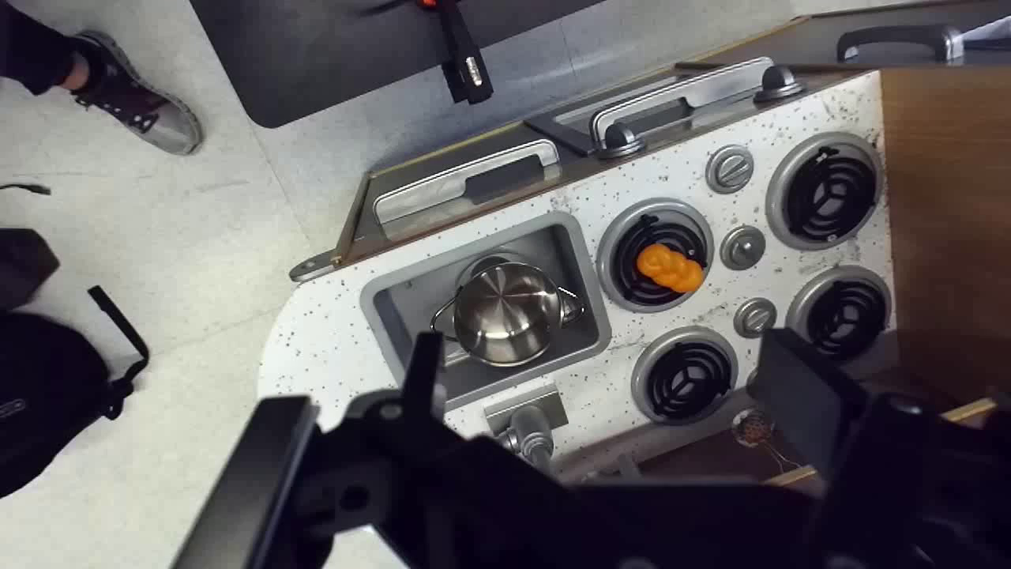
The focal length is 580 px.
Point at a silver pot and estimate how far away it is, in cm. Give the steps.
Position in the image: (510, 305)
Opposite edges: (470, 353), (546, 274)
Size in pixels = sqrt((546 - 470)^2 + (353 - 274)^2) = 110 px
True size ≈ 12.8 cm
Distance = focal length * true size / size in pixels = 580 * 12.8 / 110 = 67.5 cm
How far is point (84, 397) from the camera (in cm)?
111.0
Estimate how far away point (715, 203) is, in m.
0.641
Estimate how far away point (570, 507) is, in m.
0.079
